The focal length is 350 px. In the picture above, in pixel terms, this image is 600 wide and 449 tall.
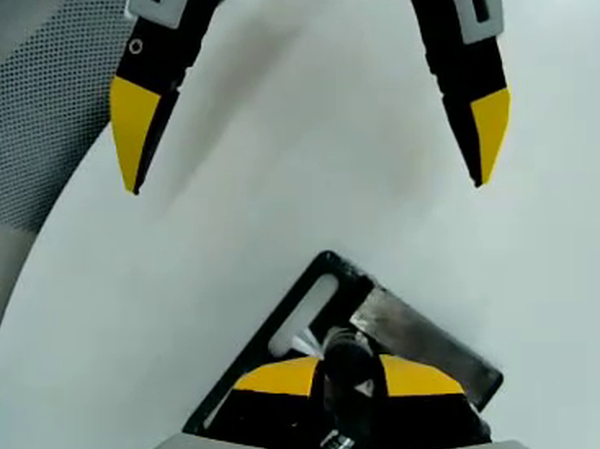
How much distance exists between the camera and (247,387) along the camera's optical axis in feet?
0.28

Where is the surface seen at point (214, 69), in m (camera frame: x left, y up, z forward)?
(0.060, 0.104, 0.215)

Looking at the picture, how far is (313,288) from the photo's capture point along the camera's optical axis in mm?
191

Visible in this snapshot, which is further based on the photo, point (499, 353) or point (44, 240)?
point (44, 240)

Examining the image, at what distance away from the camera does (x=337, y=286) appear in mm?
191

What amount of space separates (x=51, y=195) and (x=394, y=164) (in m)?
0.28

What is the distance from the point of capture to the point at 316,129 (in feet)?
0.67

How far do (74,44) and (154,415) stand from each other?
0.27m

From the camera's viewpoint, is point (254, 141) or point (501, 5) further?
point (254, 141)

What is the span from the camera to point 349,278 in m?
0.19

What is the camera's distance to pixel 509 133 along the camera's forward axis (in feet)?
0.64

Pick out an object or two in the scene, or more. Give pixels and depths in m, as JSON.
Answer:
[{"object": "dark stopper", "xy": [345, 356], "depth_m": 0.122}]

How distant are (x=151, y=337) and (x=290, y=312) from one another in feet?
0.30

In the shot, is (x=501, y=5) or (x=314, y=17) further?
(x=314, y=17)

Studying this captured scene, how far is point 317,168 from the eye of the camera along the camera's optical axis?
0.659 ft

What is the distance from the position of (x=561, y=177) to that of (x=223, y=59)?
0.25 m

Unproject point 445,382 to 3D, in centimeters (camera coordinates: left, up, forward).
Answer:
(-3.9, -4.6, 8.4)

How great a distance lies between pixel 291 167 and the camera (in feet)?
0.66
